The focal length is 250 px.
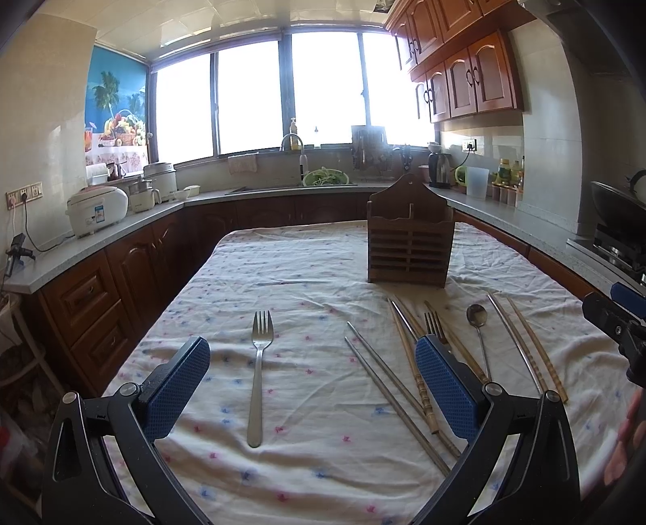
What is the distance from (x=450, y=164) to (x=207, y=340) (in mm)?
2155

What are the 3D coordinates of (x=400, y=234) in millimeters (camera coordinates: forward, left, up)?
(381, -144, 50)

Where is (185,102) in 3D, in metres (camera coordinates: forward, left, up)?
(1.738, 1.160, 1.514)

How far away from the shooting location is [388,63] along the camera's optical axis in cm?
160.2

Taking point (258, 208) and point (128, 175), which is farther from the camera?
point (128, 175)

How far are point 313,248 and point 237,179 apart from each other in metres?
1.530

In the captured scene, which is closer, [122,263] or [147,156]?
[122,263]

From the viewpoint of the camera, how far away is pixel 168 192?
153.9cm

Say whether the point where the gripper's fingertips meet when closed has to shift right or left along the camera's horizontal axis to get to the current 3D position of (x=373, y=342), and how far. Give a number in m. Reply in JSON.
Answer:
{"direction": "right", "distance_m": 0.076}

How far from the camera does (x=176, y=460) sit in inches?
5.56

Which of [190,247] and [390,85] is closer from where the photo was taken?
[190,247]

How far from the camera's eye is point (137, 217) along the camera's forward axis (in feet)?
3.568

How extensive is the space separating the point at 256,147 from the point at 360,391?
2142 mm

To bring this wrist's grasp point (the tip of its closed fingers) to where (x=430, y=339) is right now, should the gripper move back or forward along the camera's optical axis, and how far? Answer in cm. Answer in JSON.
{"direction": "back", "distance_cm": 3.3}

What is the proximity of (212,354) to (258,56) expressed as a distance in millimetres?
2403

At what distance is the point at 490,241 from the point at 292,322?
1.975ft

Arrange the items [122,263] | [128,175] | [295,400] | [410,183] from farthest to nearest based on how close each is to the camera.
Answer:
[128,175], [122,263], [410,183], [295,400]

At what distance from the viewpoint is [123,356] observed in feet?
2.601

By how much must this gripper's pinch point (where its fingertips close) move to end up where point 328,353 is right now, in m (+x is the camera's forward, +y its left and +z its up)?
(0.144, -0.021, -0.067)

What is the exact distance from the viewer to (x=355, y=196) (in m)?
1.368

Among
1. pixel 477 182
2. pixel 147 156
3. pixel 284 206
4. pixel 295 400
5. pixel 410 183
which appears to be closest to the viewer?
pixel 295 400

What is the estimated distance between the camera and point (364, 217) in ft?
4.632

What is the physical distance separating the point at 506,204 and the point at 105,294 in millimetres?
1827

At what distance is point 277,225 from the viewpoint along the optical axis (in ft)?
4.753

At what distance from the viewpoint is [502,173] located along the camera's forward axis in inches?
40.39

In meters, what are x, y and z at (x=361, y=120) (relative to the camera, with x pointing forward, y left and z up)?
(1.830, -0.431, 1.226)

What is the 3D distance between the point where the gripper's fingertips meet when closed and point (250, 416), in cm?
13.7
